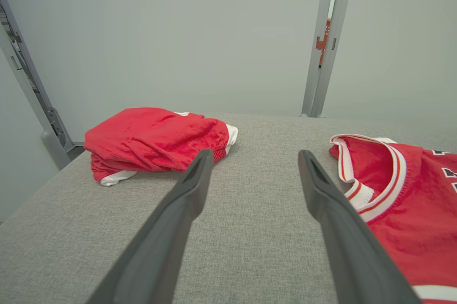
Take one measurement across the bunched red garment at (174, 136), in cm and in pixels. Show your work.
True size ~ 18.2 cm
Edges: (90, 153), (230, 125)
Apparent size = sqrt((230 - 90)**2 + (153 - 125)**2) = 143 px
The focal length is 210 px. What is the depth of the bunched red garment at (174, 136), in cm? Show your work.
Depth = focal length * true size / apparent size = 210 * 18.2 / 143 = 26.7 cm
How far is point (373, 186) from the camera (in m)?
0.245
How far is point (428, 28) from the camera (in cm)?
59.8
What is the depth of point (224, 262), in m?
0.184
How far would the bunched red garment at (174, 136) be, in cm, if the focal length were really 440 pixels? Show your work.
Depth = focal length * true size / apparent size = 440 * 18.2 / 143 = 56.0 cm
